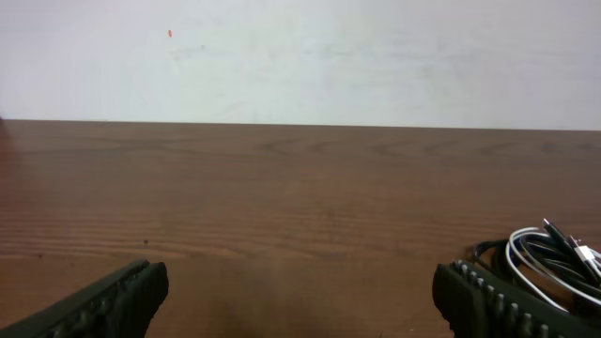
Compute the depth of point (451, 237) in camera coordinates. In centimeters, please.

35.5 cm

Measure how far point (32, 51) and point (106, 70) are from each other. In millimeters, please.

125 mm

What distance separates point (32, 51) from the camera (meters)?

0.539 m

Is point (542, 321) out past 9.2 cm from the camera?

no

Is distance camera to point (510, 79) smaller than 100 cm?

yes

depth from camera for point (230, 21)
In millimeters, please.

517 mm

